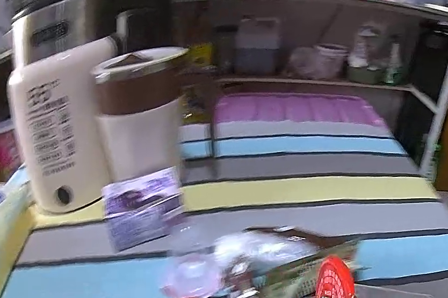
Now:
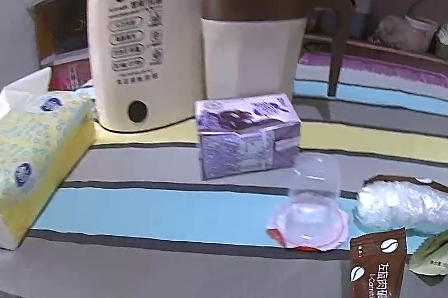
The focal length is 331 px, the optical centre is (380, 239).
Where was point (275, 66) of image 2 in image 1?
[159, 145]
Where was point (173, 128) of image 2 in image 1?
[92, 207]
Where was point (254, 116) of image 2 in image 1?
[146, 194]
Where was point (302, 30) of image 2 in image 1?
[179, 106]
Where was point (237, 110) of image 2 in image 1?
[133, 190]
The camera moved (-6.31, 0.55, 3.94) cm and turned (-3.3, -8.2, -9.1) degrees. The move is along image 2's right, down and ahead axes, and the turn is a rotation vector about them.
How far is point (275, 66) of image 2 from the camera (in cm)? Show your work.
Same point in image 1: (159, 145)
Lens distortion: too large to triangulate
Depth by eye ~ 21.3 cm
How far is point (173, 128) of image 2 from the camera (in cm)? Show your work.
Same point in image 1: (92, 207)
Lens distortion: too large to triangulate
Depth by eye ~ 23.1 cm
